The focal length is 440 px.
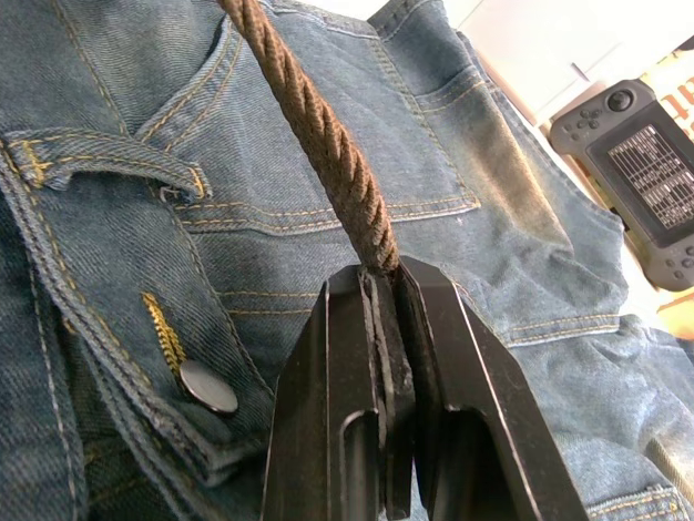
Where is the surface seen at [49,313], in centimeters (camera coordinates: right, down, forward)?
(-6.1, 1.1, 8.8)

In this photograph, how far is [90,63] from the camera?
0.14 meters

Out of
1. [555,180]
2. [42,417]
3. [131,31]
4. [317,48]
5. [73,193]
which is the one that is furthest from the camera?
[555,180]

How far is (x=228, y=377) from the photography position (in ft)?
0.34

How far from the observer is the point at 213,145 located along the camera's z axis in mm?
151

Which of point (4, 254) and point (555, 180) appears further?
point (555, 180)

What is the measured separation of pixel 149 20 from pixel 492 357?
17.7 cm

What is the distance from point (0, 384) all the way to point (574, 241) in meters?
0.34

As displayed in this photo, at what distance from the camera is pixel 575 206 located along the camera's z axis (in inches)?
14.89

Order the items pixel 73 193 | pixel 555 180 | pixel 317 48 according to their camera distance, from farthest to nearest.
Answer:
pixel 555 180 → pixel 317 48 → pixel 73 193

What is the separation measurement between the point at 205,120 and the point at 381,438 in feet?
0.44

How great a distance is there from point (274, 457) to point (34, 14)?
155mm

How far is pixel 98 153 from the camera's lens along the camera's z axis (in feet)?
0.34

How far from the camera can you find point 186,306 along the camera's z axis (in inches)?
4.23

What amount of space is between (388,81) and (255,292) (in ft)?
0.66

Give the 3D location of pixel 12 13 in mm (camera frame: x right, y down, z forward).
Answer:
(-100, -74, 127)

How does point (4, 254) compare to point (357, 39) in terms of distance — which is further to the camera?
point (357, 39)

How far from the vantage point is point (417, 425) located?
0.06 meters

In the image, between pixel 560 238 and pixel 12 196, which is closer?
pixel 12 196

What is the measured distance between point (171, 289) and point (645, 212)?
0.46 m

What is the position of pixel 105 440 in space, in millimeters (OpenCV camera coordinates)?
(-47, 35, 84)

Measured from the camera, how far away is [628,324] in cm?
28.6

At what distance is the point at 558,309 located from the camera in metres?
0.24
